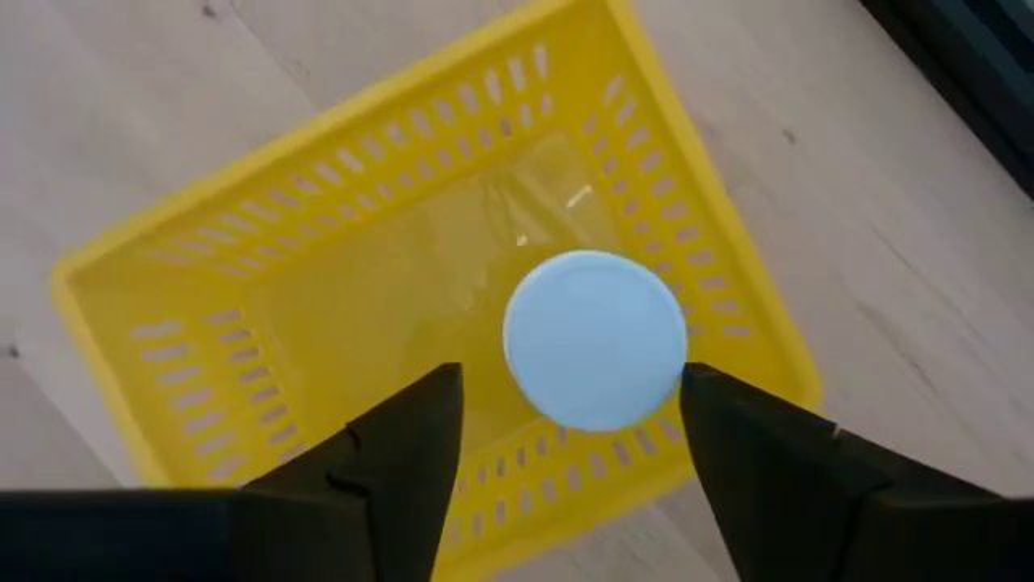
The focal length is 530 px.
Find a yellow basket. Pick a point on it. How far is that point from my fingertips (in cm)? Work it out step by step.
Where the fingertips would meet: pixel (568, 382), depth ≈ 10.9 cm
Yellow basket: pixel (196, 341), depth ≈ 15.1 cm
Forward = object depth - fingertip depth = 15.1 - 10.9 = 4.2 cm
Right of the fingertips ≈ -10.4 cm
Down from the fingertips ≈ -0.4 cm
Straight-line distance = √(forward² + right² + down²) = √(4.2² + (-10.4)² + (-0.4)²) = 11.2 cm
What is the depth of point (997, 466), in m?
0.170
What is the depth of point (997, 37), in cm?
15.7
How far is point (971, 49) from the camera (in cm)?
15.8
